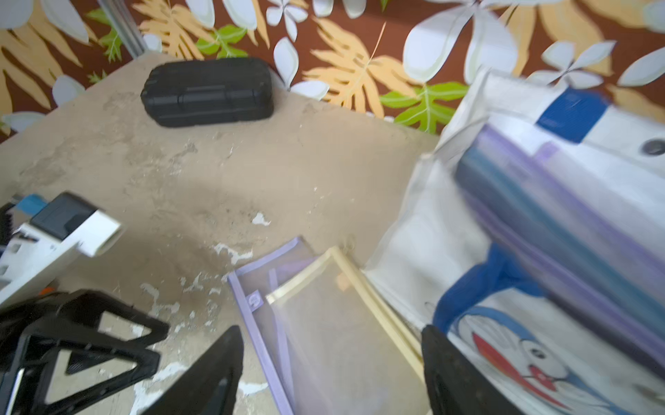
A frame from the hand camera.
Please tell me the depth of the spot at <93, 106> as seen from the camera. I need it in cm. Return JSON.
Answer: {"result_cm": 52.6}
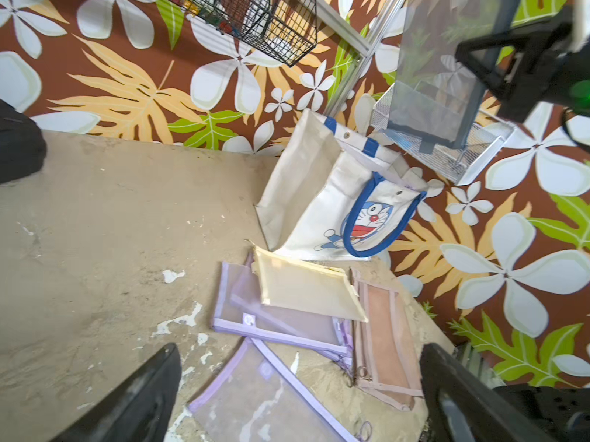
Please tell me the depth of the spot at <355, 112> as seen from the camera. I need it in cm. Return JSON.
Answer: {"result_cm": 80.6}
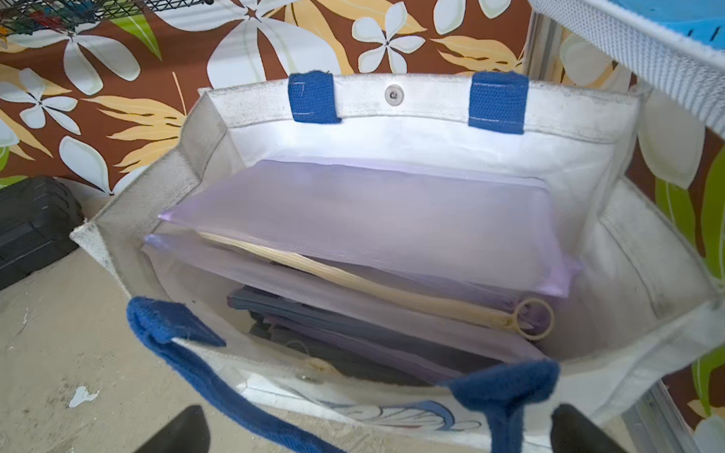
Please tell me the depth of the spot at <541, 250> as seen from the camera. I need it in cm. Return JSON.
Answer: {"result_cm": 18.0}
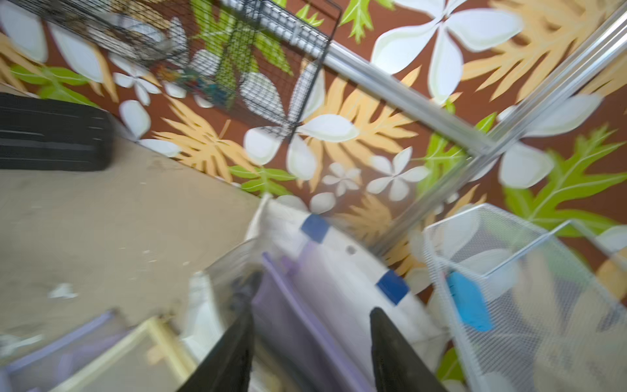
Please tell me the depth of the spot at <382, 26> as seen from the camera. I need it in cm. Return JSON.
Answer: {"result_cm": 35.7}
